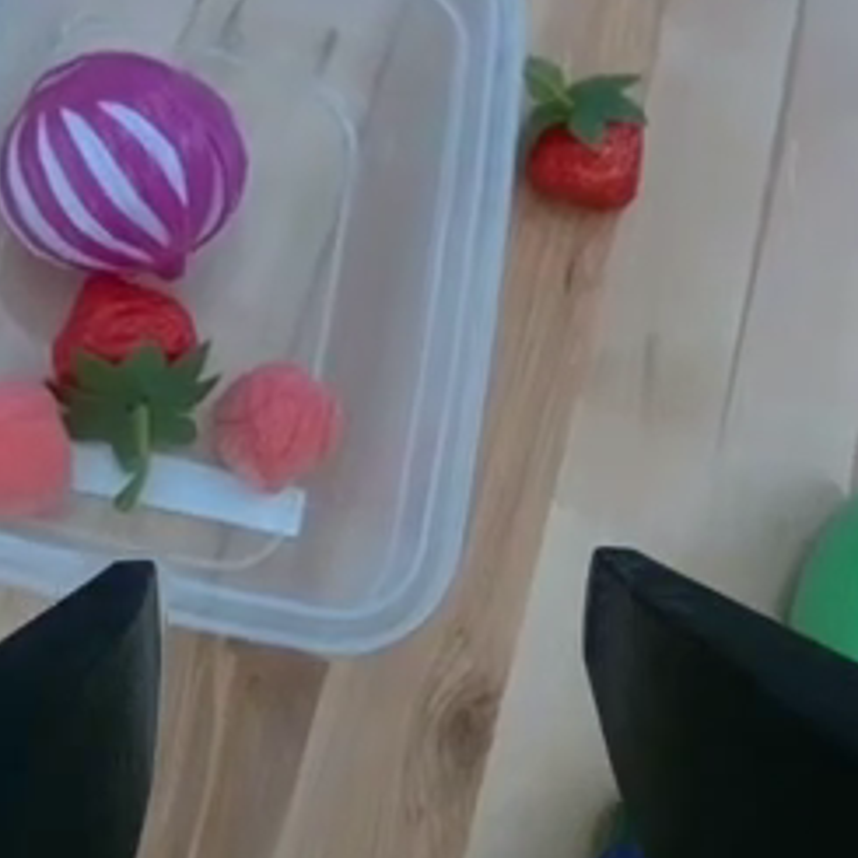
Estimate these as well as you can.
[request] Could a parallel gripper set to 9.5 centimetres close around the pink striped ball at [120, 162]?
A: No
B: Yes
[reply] B
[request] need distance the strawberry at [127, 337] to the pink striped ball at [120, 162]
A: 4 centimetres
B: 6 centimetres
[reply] A
